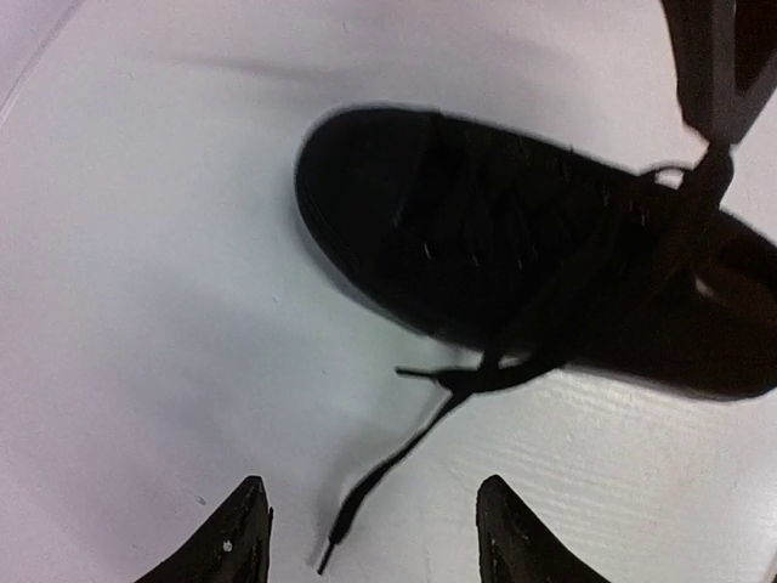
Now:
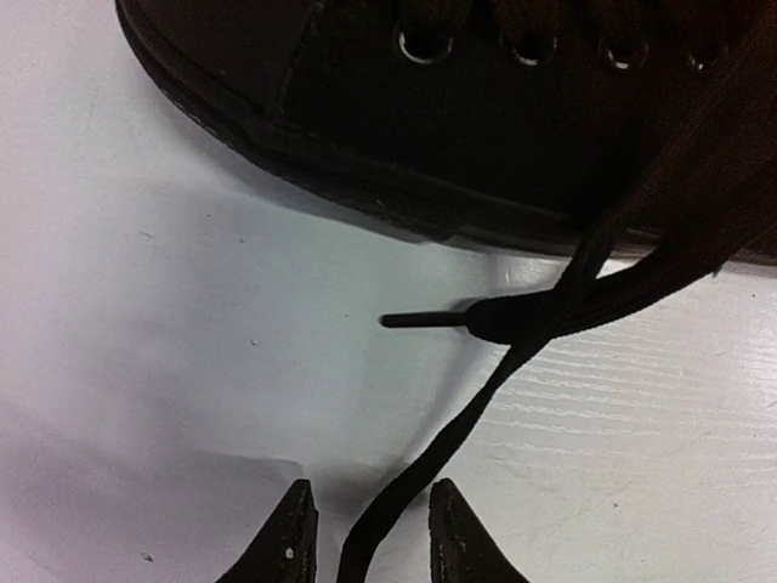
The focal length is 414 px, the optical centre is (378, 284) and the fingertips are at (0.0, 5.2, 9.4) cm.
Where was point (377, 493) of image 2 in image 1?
[374, 463]
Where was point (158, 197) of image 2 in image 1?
[285, 279]
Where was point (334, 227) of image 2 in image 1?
[380, 320]
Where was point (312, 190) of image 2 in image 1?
[376, 301]
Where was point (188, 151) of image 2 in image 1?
[308, 260]
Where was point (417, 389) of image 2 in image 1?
[405, 410]
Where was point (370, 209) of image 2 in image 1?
[399, 314]
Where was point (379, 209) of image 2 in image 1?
[403, 315]
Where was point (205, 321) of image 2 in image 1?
[298, 355]
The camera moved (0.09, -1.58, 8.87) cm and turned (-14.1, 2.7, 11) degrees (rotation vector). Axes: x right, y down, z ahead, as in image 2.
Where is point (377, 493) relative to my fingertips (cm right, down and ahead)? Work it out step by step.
In image 1: (374, 463)
Lens distortion: large, but it has little effect on this depth
Corrected for the turn = (374, 463) rotated by (14.1, -2.7, -11) degrees = (378, 352)
Shift in y = 352 − 493 = -141 px
Pixels from centre = 352 − 284 = 68 px
Depth = (focal length × move down − pixels from centre × move ahead) ÷ shift = (414 × (-1.58) − 68 × 8.87) ÷ (-141) = (-654.12 − 603.16) ÷ (-141) = -1257.28 ÷ (-141) = 8.9 cm
Right of the camera ≈ 0.0 cm
Down from the camera ≈ 4.9 cm
Offset = (right, down, depth) − fingertips = (0.0, 4.9, 8.9) − (0.0, 5.2, 9.4) = (0.0, -0.3, -0.5) cm
Would closing now pinch that exact spot? yes
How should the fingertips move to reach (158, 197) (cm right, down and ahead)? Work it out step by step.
In image 1: (285, 279)
Lens distortion: too large to triangulate
Depth ≈ 9.7 cm
Right of the camera ≈ -5.8 cm
Down from the camera ≈ -2.3 cm
Offset = (right, down, depth) − fingertips = (-5.8, -2.3, 9.7) − (0.0, 5.2, 9.4) = (-5.8, -7.5, 0.3) cm
Would closing now pinch that exact spot? no
